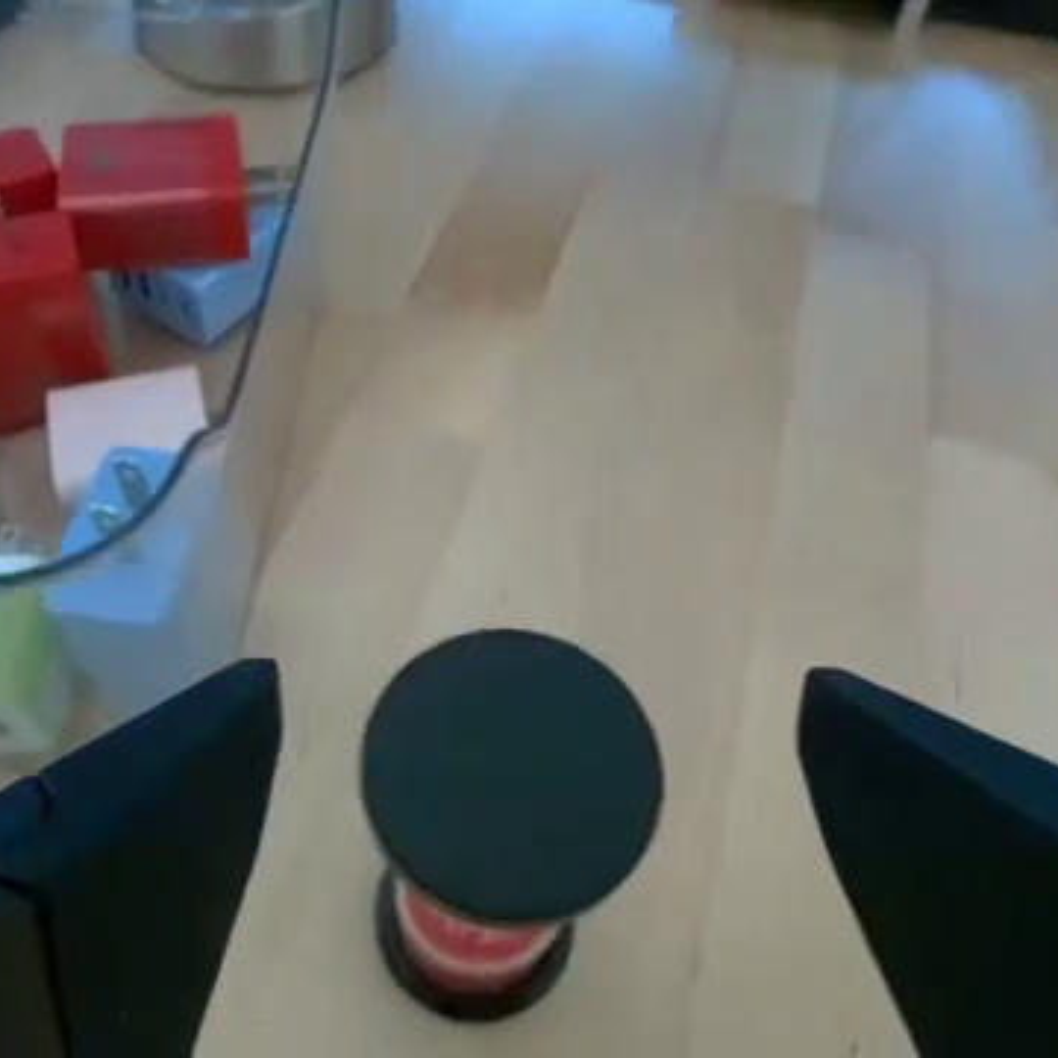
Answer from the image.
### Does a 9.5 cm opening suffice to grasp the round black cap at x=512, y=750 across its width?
yes

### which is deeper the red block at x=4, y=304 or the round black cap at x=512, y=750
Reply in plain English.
Looks like the red block.

